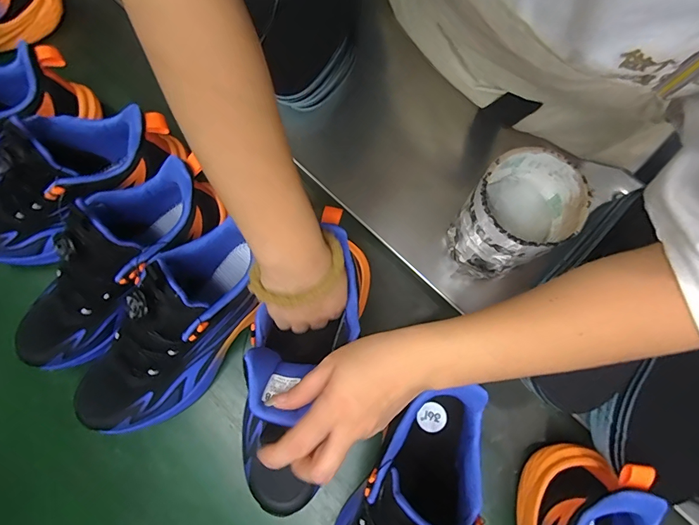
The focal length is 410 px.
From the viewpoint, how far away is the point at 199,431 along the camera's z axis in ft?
1.393

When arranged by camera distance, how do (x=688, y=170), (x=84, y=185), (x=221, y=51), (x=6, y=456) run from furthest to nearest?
(x=6, y=456) → (x=84, y=185) → (x=688, y=170) → (x=221, y=51)

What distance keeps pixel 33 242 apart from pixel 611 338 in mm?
532

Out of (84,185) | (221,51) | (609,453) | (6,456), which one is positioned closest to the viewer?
(221,51)

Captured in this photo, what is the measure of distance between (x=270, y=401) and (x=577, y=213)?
0.276 m

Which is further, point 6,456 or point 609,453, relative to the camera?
point 6,456

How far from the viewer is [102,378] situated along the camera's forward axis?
15.18 inches

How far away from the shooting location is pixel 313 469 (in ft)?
0.882

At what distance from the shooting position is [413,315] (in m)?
0.442

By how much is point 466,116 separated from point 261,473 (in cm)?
43.8

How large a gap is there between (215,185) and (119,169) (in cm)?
21.8

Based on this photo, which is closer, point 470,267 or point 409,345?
point 409,345

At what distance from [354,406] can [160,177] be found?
280 mm

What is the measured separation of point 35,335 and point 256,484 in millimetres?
262

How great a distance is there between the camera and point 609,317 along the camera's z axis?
0.249 meters

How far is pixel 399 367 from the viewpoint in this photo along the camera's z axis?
280 mm

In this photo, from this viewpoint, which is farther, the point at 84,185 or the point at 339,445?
the point at 84,185

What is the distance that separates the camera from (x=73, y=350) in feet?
1.322

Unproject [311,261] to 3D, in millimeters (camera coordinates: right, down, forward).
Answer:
(-28, -1, 296)

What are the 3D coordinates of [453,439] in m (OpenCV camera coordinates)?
(0.094, 0.162, 0.382)

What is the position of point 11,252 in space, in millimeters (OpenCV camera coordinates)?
(-370, -11, 437)

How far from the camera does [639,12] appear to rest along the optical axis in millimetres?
190

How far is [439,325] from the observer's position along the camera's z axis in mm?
290
